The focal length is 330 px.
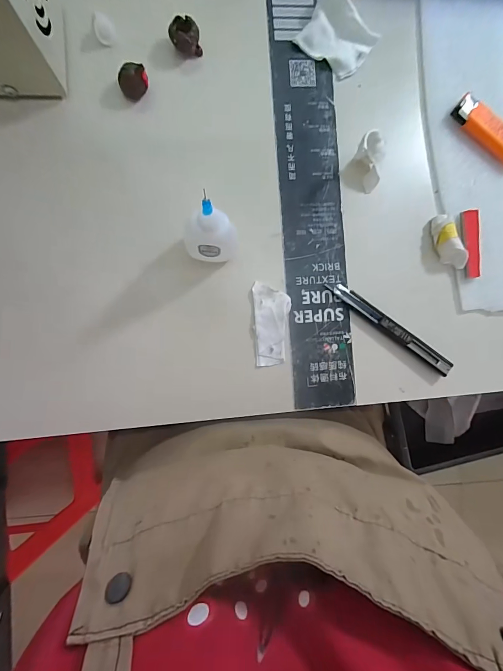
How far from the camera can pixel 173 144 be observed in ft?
1.006

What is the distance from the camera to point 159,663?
0.146m

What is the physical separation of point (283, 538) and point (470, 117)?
388mm

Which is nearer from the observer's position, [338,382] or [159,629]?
[159,629]

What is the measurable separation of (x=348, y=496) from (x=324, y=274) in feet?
0.636

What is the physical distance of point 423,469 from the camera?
3.376 feet

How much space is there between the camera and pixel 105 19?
0.291 meters

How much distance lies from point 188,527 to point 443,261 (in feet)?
1.039

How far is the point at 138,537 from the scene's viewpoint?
18.5 centimetres

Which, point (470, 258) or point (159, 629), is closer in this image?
point (159, 629)

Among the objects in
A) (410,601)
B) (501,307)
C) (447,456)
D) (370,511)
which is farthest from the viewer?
(447,456)

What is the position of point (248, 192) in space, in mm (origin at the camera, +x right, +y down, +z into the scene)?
(-3, -134, 309)

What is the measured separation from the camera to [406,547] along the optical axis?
0.174 meters

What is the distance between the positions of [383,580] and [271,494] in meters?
0.064

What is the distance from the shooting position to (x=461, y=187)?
0.322m

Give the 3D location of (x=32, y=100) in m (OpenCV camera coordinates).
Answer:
(-0.196, -0.211, 0.295)

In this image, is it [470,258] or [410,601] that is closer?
[410,601]

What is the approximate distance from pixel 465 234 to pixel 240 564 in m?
0.335

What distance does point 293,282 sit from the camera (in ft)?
1.020

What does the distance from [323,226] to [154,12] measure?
0.248m

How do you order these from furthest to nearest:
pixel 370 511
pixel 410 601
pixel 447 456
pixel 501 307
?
pixel 447 456 → pixel 501 307 → pixel 370 511 → pixel 410 601

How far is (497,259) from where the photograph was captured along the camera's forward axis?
321 mm

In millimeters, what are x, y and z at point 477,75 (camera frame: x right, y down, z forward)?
(221, -253, 322)
